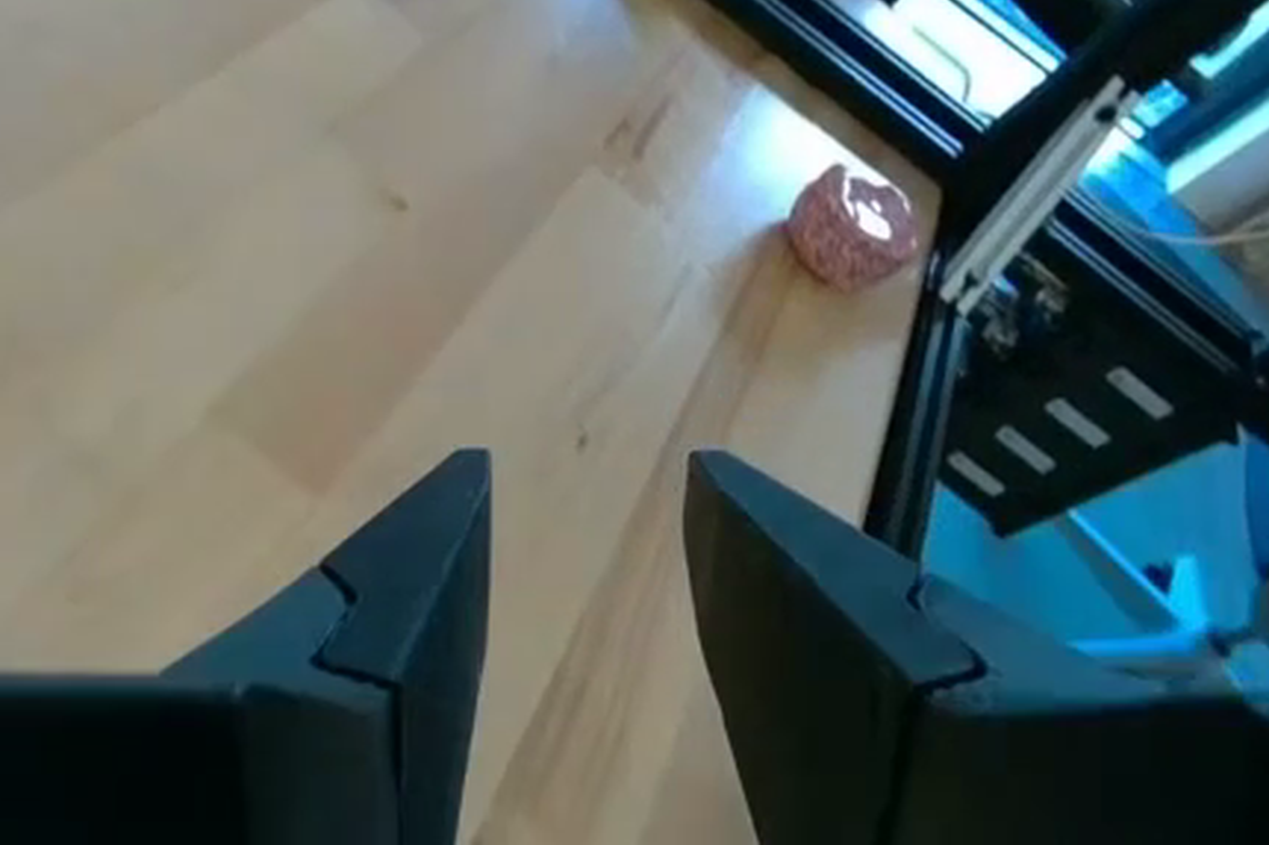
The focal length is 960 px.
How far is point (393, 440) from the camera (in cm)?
32.9
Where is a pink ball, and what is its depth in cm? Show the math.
Position in the image: (855, 228)
Edges: (807, 184), (894, 272)
Span in pixels = √((894 − 807)² + (272 − 184)²) = 124 px
True span ≈ 6.2 cm
Distance = focal length × true span ÷ span in pixels = 960 × 6.2 ÷ 124 = 48.0 cm
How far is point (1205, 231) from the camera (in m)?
3.021
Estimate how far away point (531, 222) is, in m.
0.420
